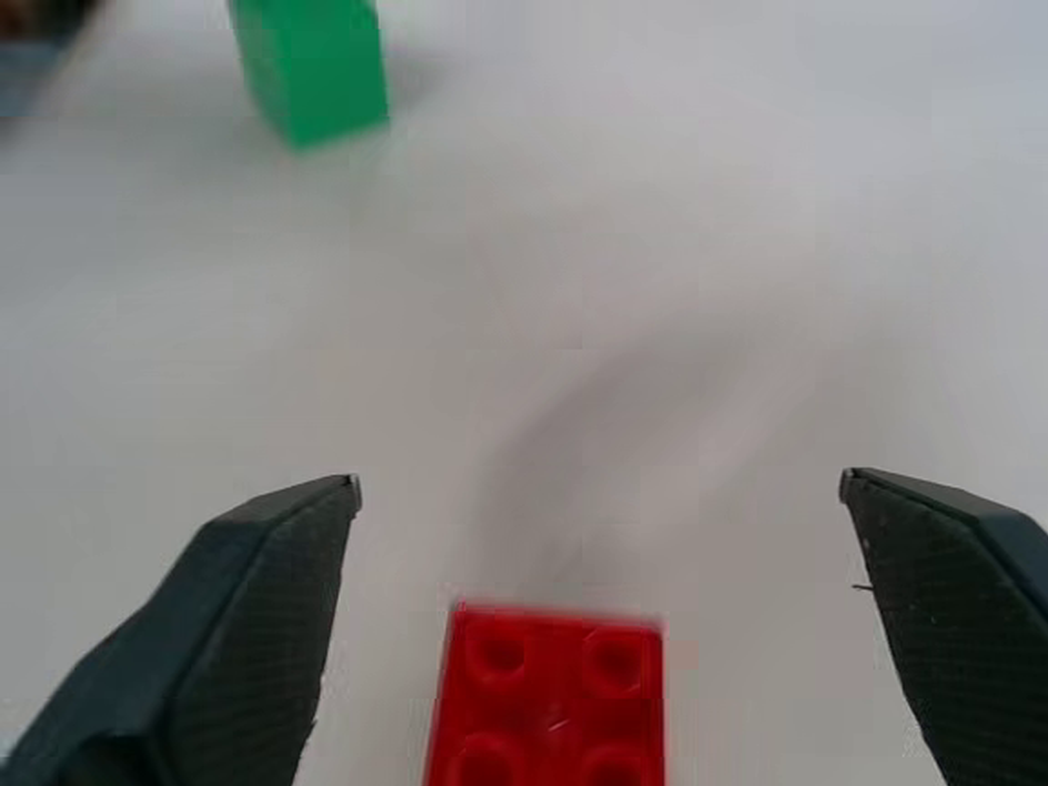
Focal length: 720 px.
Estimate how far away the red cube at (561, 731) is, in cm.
10.2
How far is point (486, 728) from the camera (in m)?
0.101
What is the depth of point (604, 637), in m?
0.108
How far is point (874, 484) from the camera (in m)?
0.096
